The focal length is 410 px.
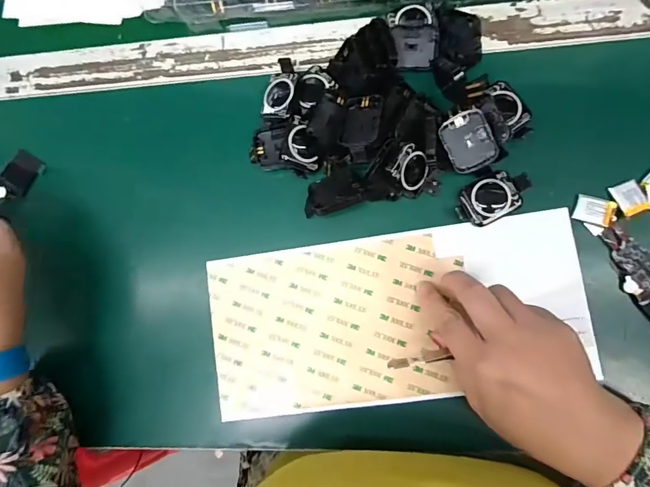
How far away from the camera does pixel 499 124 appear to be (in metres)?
0.294

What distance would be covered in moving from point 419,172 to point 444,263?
0.072 m

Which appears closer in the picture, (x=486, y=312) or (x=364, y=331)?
(x=486, y=312)

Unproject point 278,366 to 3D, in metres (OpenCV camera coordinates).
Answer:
(-0.035, 0.095, 0.318)

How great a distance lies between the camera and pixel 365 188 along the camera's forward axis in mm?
303

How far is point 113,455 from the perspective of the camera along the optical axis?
2.738ft

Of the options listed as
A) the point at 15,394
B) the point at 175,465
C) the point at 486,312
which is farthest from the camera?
the point at 175,465

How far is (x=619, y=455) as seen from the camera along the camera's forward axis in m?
0.231

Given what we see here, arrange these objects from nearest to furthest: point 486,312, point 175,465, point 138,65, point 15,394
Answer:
point 486,312, point 15,394, point 138,65, point 175,465

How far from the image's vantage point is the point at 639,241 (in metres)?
0.288

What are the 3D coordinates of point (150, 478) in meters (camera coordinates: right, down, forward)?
(-0.447, 0.606, 1.070)

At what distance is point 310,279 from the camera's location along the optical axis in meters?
0.321

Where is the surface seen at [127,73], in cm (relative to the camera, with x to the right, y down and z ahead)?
(-17.3, -14.9, 36.2)

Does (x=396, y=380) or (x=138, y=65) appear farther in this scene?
(x=138, y=65)

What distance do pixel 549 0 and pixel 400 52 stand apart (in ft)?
0.405

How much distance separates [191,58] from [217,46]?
0.084ft

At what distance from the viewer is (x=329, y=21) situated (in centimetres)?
34.0

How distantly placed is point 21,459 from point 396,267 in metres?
0.285

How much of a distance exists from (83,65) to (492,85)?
0.351 m

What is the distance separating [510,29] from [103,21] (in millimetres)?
358

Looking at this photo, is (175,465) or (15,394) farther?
(175,465)

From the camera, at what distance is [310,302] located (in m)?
0.319

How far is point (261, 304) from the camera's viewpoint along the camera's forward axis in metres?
0.324
